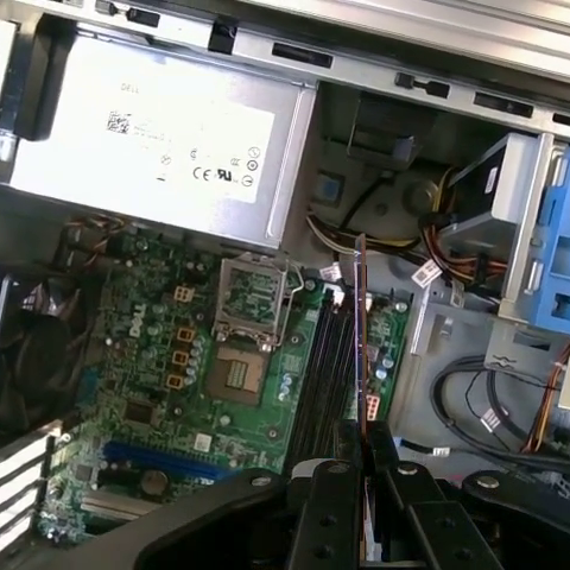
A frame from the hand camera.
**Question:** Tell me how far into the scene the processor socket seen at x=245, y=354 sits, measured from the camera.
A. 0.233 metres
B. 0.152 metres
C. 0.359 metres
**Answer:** C. 0.359 metres

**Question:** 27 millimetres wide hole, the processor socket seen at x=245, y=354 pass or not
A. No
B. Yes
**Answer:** A. No

